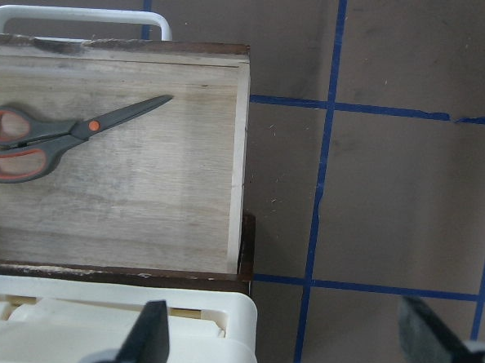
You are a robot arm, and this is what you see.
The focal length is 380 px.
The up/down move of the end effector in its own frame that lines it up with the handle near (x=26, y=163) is 4.2cm up.
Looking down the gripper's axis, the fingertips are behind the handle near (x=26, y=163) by 22.2cm.
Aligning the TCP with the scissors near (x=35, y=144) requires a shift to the left.
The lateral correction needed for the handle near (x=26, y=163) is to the left.
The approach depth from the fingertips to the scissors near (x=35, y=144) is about 21.5cm.
